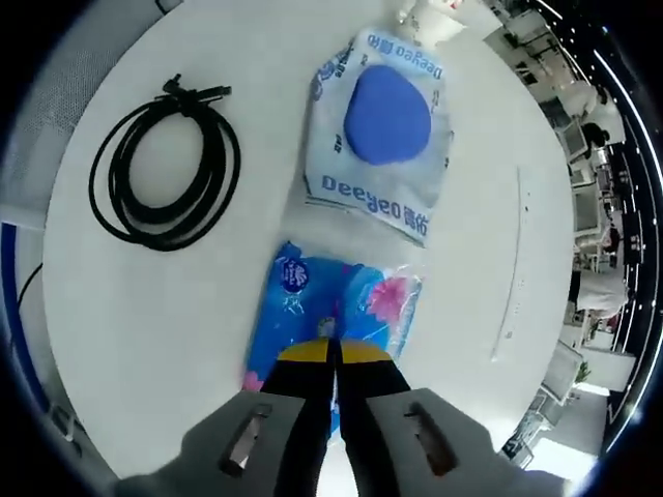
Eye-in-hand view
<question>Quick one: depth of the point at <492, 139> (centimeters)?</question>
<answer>roughly 22.2 cm</answer>
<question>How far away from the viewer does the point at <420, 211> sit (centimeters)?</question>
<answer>roughly 15.5 cm</answer>
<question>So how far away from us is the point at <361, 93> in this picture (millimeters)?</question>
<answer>roughly 145 mm</answer>
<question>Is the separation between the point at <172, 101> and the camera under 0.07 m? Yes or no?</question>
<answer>no</answer>
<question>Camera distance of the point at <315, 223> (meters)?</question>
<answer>roughly 0.145 m</answer>
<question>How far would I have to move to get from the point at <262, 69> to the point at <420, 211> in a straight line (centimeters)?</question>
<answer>roughly 17.4 cm</answer>
